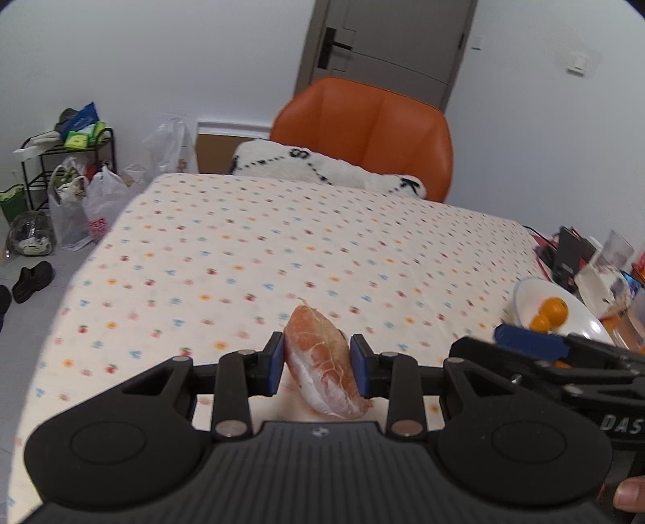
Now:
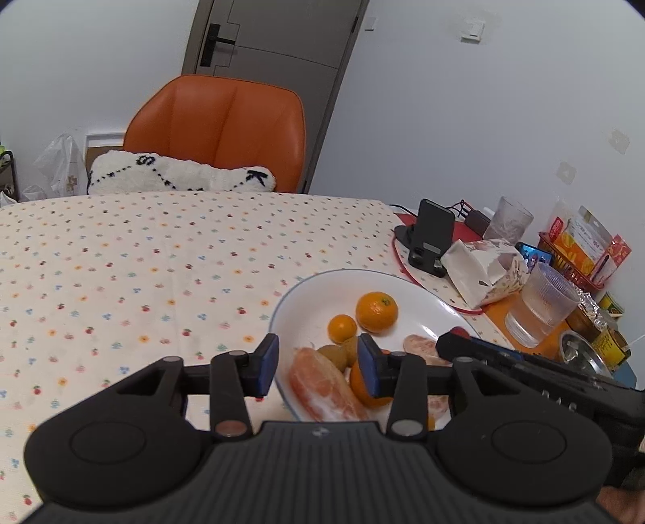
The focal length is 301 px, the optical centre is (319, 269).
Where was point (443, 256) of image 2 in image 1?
[576, 276]
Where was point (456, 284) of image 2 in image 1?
[584, 299]
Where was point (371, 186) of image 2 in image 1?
[479, 203]
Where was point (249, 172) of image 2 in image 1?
[402, 180]
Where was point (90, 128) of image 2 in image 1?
[200, 115]
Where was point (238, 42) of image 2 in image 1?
[354, 48]
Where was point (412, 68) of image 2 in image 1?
[521, 93]
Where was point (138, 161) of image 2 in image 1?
[291, 154]
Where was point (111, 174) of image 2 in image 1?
[262, 162]
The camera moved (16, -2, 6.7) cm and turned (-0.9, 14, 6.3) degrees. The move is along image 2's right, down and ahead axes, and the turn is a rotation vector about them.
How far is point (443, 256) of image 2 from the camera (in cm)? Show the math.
Match in image 1: (576, 276)
Lens distortion: too large to triangulate
Depth by eye ≈ 40.3 cm
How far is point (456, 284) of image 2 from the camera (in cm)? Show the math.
Match in image 1: (584, 299)
Lens distortion: too large to triangulate
Depth by eye ≈ 38.6 cm
